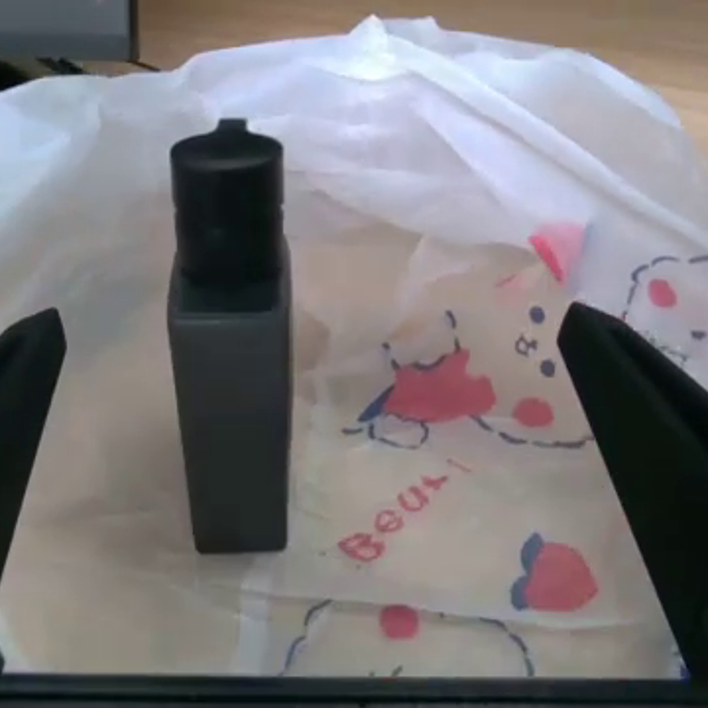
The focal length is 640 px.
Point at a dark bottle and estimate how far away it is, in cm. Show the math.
Location: (229, 374)
Edges: (170, 339), (290, 335)
Apparent size = √((290 - 170)² + (339 - 335)²) = 120 px
Real size ≈ 3.1 cm
Distance from the camera = focal length × real size / apparent size = 640 × 3.1 / 120 = 16.5 cm
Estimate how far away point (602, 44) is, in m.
0.38
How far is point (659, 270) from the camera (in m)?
0.23
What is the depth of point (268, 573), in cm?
21.4
